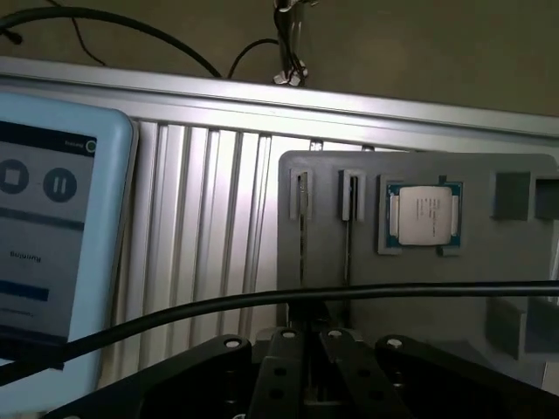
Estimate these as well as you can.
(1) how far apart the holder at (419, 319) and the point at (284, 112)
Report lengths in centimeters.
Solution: Around 19.1 cm, point to point.
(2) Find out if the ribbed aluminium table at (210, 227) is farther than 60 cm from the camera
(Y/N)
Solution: N
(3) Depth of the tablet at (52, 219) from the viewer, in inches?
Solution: Looks like 9.3 in.
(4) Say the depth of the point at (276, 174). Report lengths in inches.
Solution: About 10.5 in.
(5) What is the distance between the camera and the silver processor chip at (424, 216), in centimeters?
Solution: It's 24.7 cm away.
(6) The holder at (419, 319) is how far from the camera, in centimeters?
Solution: I'd say 26.4 cm.
